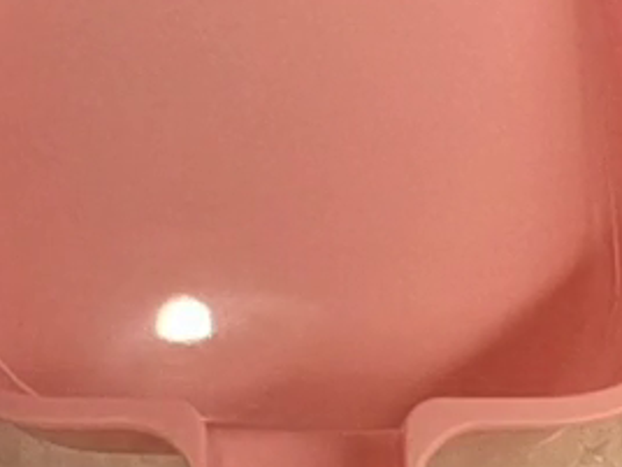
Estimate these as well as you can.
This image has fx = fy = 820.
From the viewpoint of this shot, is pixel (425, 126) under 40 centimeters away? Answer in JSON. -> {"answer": true}
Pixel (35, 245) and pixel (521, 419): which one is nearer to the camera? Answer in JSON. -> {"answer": "pixel (521, 419)"}
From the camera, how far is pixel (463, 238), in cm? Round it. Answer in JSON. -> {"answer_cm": 15}
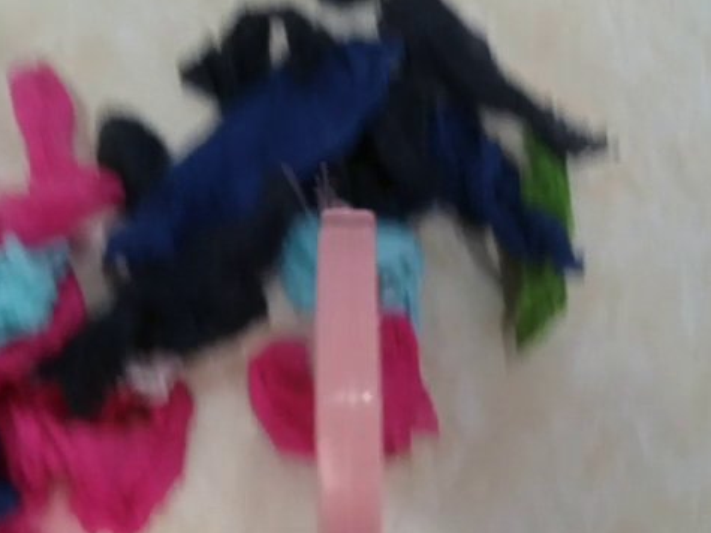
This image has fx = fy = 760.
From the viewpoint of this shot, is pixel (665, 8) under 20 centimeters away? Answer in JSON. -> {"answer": false}
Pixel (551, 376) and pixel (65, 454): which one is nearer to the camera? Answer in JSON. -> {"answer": "pixel (65, 454)"}
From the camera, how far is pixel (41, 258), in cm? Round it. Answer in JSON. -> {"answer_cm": 25}
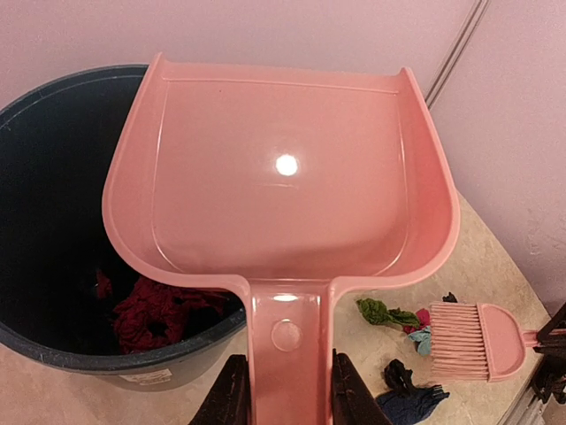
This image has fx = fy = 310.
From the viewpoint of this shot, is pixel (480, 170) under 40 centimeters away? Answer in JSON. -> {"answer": false}
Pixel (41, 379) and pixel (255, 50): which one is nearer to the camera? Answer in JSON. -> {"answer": "pixel (41, 379)"}
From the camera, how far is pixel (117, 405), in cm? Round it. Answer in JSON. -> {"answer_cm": 28}
